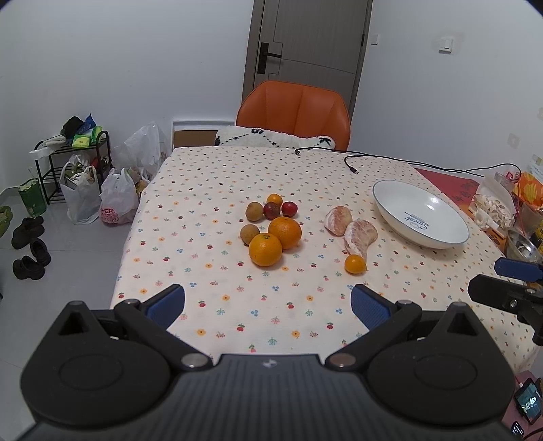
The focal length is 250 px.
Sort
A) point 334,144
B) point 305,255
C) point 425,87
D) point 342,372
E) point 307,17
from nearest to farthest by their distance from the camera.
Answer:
point 342,372 → point 305,255 → point 334,144 → point 425,87 → point 307,17

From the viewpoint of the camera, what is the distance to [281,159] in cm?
59.0

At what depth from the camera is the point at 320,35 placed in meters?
1.424

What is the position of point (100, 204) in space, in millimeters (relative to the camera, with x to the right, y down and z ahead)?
(-1124, -153, 1402)

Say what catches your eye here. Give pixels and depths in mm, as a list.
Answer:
- empty white bowl (421, 214): 446 mm
- flowered cloth (210, 190): 426 mm
- small kumquat (355, 264): 295 mm
- orange chair (294, 110): 1023 mm

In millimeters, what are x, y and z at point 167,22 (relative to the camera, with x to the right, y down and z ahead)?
(-687, -1378, 1172)

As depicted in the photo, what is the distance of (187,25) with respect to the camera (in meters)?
1.226

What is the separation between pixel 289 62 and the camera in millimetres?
1528

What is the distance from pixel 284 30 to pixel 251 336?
1873mm

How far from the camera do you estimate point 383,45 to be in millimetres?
1312

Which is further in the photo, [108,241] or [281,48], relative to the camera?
[281,48]

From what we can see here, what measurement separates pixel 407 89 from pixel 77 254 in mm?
2247

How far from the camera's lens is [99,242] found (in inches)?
51.54

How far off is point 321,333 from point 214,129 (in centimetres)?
168.3

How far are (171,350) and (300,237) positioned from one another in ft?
0.874

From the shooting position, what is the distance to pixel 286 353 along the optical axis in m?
0.210

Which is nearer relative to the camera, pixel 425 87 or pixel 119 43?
pixel 425 87

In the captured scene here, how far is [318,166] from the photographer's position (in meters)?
0.586
